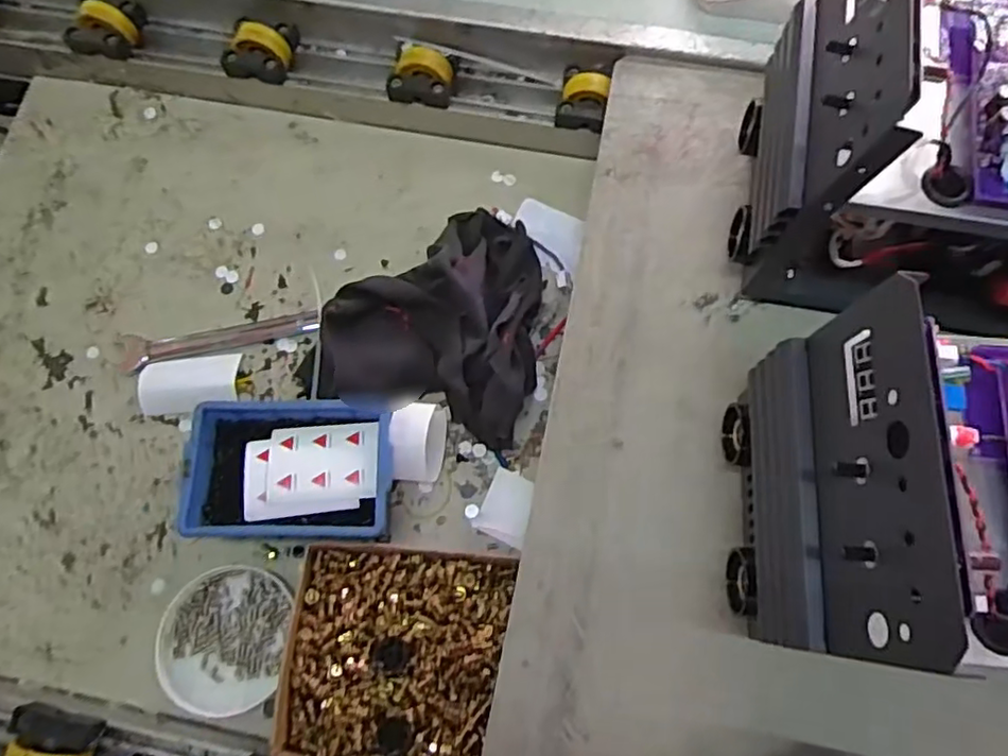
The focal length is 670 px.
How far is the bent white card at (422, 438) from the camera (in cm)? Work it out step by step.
Endpoints: (418, 401), (418, 483)
True size: about 6.1 cm
Apparent size = 483 - 401 = 82 px
Distance from the camera = focal length * true size / apparent size = 670 * 6.1 / 82 = 49.8 cm
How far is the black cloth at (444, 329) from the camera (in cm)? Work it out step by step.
Endpoints: (482, 208), (482, 443)
True size: about 18.8 cm
Apparent size = 443 - 208 = 235 px
Distance from the camera = focal length * true size / apparent size = 670 * 18.8 / 235 = 53.6 cm
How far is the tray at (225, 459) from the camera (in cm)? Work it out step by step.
Endpoints: (182, 470), (391, 470)
True size: about 15.6 cm
Apparent size = 391 - 182 = 209 px
Distance from the camera = focal length * true size / apparent size = 670 * 15.6 / 209 = 50.0 cm
